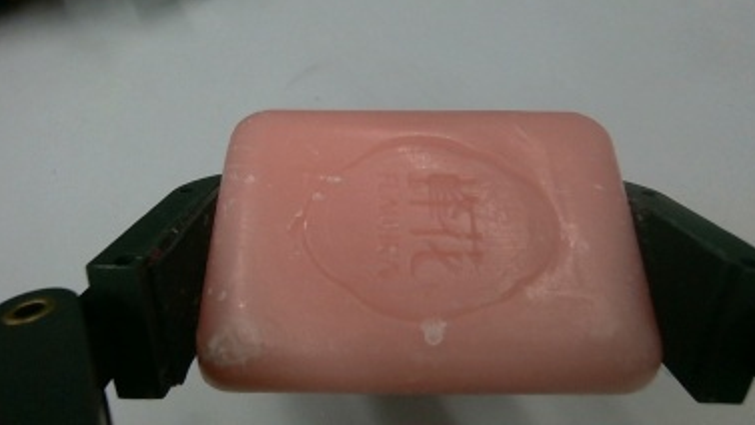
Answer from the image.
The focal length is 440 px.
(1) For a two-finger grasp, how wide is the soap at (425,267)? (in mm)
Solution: 49 millimetres.
